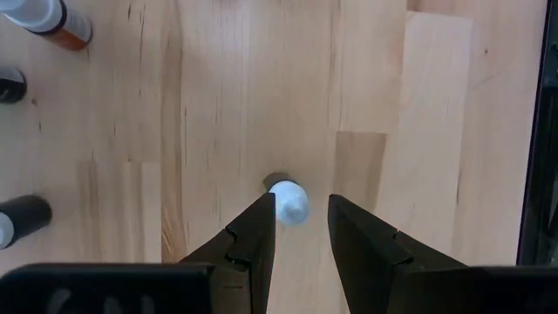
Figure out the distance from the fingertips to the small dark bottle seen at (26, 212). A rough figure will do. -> 13 centimetres.
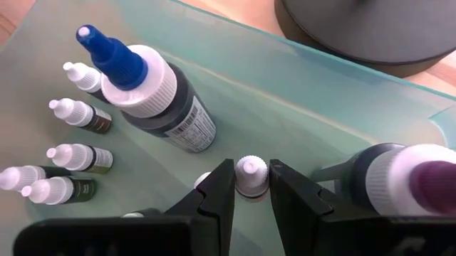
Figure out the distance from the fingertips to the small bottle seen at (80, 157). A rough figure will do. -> 12 centimetres.
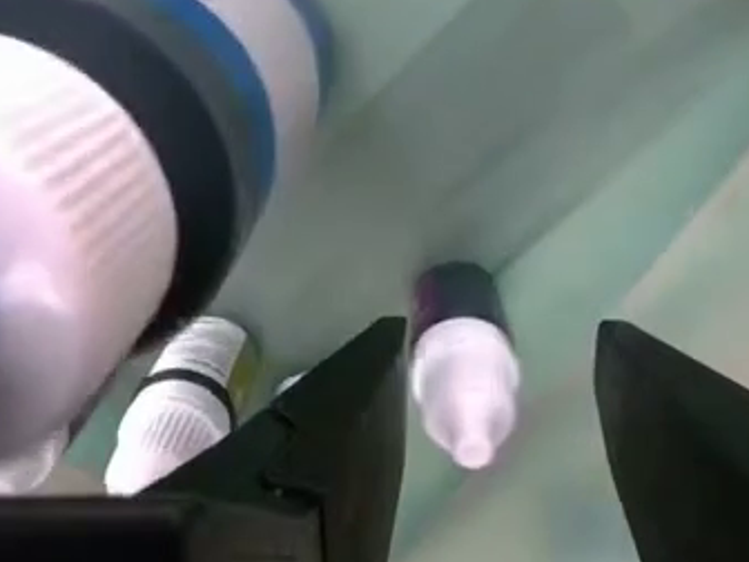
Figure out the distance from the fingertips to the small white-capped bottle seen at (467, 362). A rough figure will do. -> 1 centimetre.
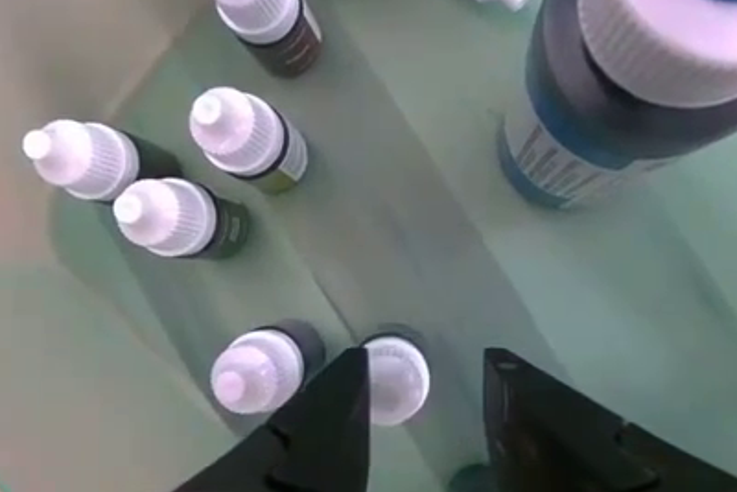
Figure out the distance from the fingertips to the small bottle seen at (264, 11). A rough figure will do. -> 8 centimetres.
